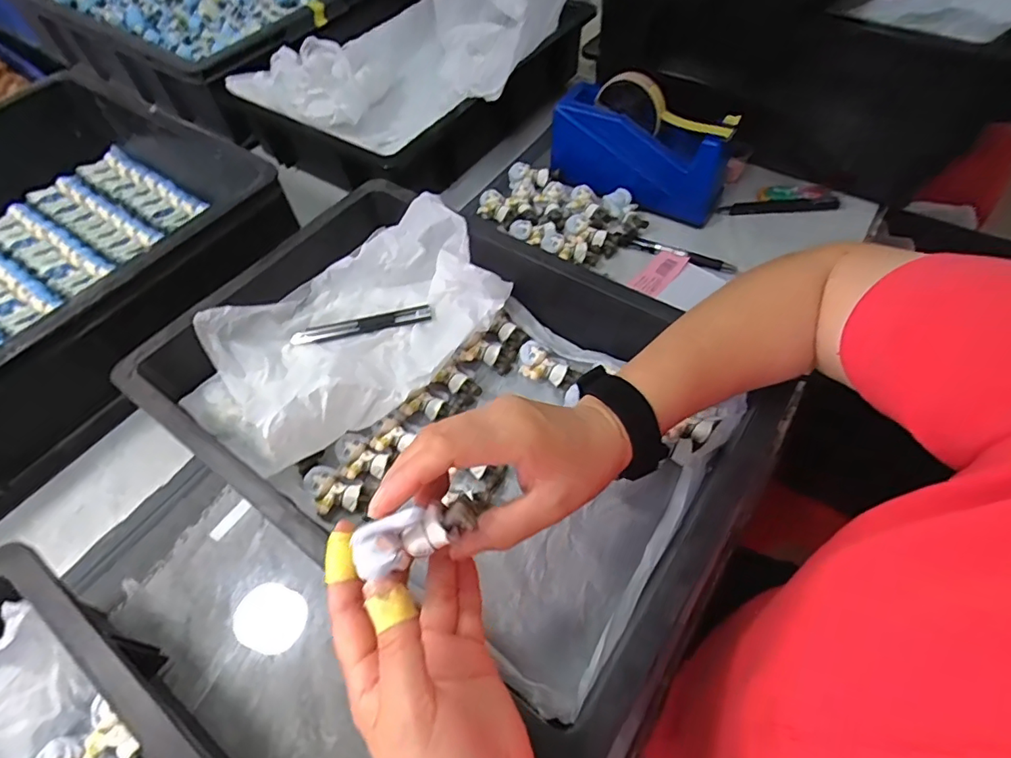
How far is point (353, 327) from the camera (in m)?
0.509
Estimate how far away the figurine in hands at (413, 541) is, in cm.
24.9
